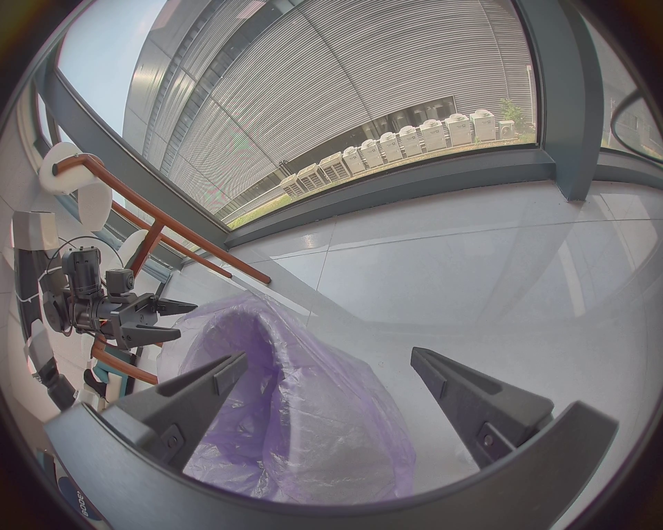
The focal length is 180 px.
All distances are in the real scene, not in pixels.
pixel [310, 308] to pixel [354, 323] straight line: 13.1 centimeters
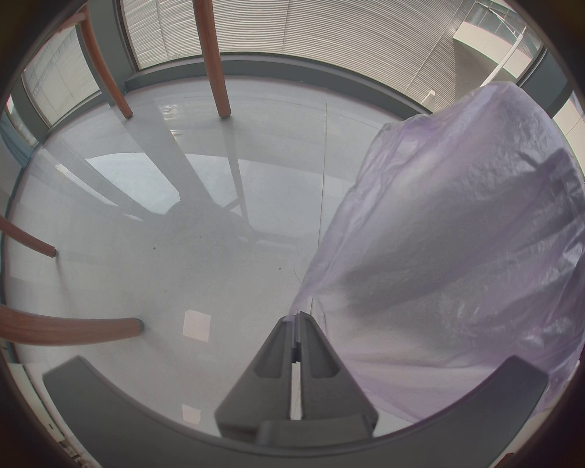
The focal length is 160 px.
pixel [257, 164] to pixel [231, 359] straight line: 29.3 centimeters
